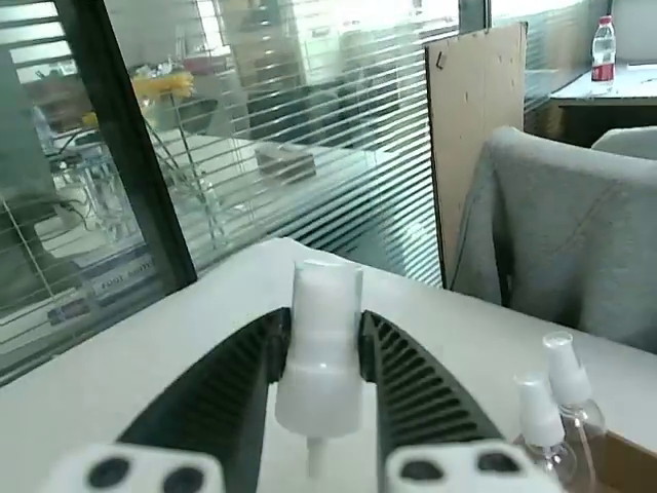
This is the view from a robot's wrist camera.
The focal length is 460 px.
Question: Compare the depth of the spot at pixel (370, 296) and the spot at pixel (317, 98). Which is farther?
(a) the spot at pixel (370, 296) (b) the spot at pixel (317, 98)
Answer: b

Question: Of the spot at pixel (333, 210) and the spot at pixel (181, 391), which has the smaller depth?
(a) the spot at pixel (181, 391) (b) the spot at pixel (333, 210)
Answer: a

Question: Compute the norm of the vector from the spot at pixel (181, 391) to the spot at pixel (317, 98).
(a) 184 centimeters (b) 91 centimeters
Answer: b

